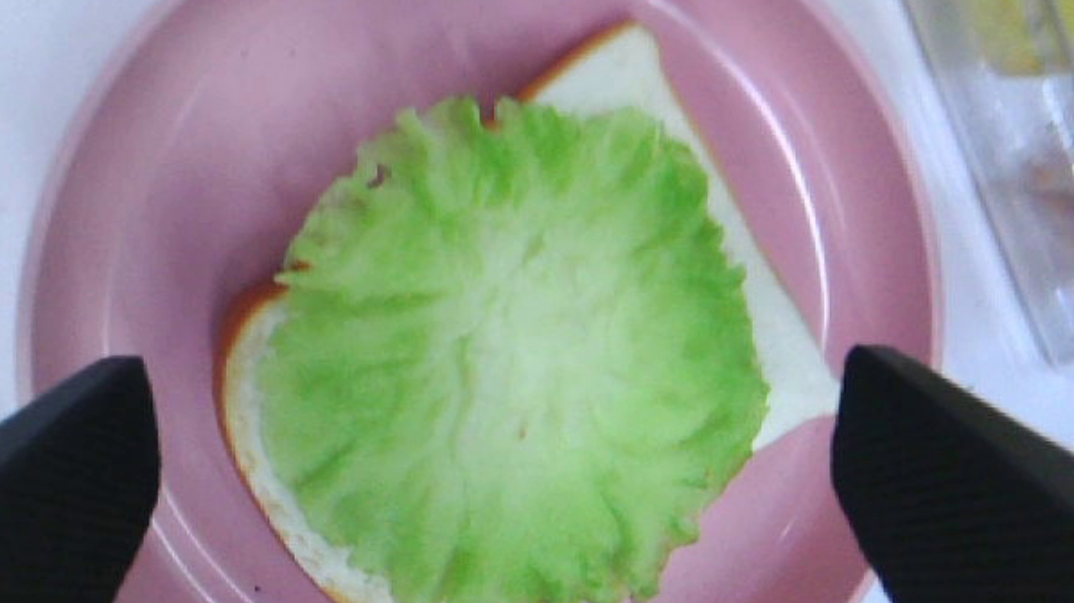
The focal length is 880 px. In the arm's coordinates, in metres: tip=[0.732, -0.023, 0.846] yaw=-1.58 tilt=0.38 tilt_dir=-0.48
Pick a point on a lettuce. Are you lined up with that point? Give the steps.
Lettuce: pixel (512, 390)
Going straight down, the gripper lands at: (425, 316)
Error right in the image ≈ 0.021 m
Error up in the image ≈ -0.018 m
Image right, in the arm's axes = (cos(yaw), sin(yaw)) = (cos(-1.58), sin(-1.58)) = (-0.009, -1.000)
Image up, in the arm's axes = (-sin(yaw), cos(yaw)) = (1.000, -0.009)
Move = error right · image right + error up · image up = 0.021 · (-0.009, -1.000) + (-0.018) · (1.000, -0.009) = (-0.018, -0.021) m
New position = tip + move = (0.732, -0.023) + (-0.018, -0.021) = (0.714, -0.044) m
Distance to move = √((-0.018)² + (-0.021)²) = 0.028 m
Lined up (within 0.02 m)? 0.028 ≥ 0.02, so no
